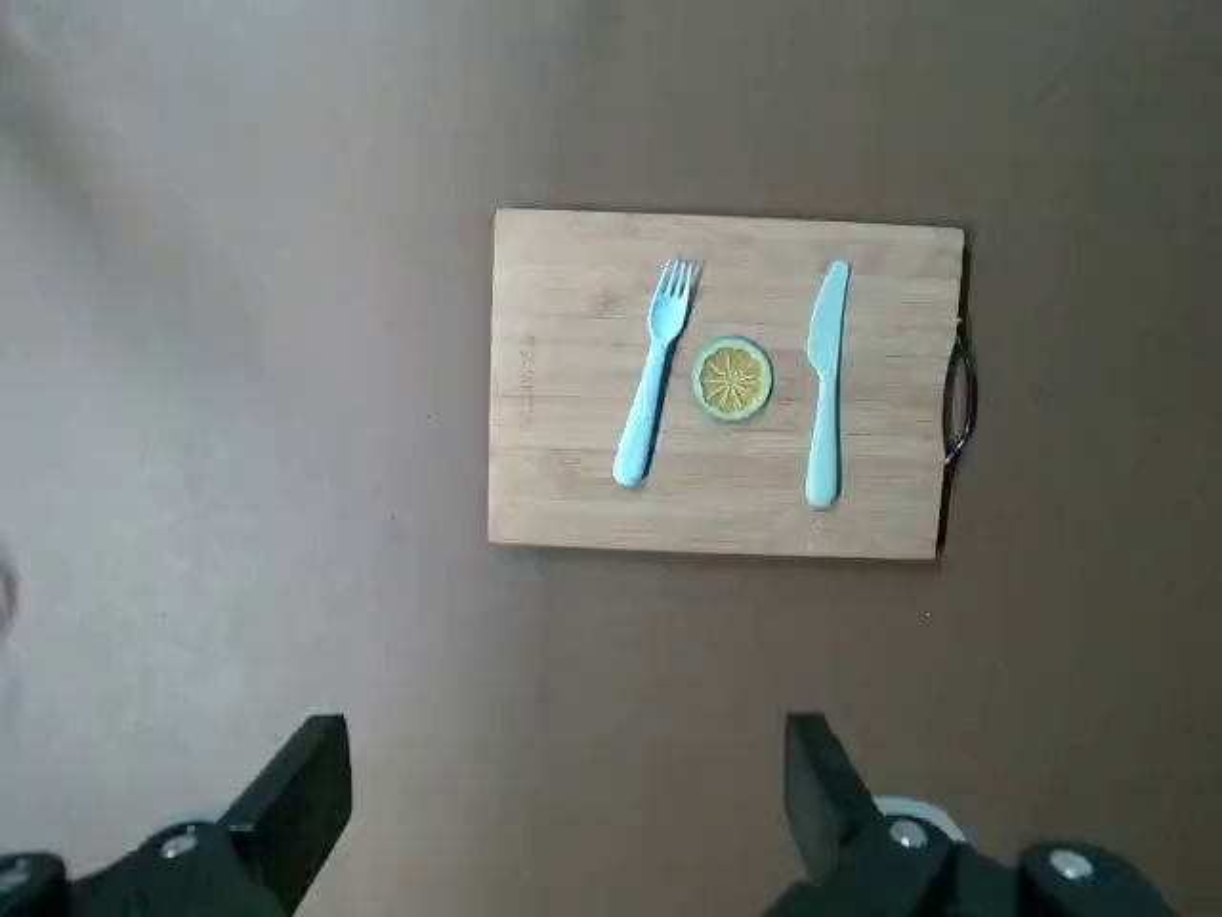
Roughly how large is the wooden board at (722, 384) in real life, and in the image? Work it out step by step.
Actual span ≈ 35.3 cm
Edge pixels: (491, 376), (972, 394)
Span in the image = √((972 - 491)² + (394 - 376)²) = 481 px
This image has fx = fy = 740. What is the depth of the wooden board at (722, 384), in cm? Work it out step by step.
Depth = focal length · actual span / span in the image = 740 · 35.3 / 481 = 54.3 cm
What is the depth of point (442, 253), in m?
0.539
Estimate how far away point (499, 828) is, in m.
0.589
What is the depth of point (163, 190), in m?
0.537
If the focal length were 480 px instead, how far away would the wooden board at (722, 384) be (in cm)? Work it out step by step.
Depth = focal length · actual span / span in the image = 480 · 35.3 / 481 = 35.2 cm
